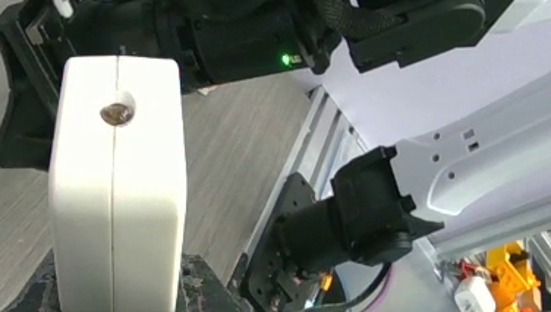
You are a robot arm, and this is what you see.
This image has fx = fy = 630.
Quick one: depth of point (16, 27), in cm? No need to be exact.
29 cm.
How far back from the lens is point (425, 175), in cm? No need to be exact.
53 cm.
the depth at point (113, 71), in cm? No need to be exact.
10 cm.
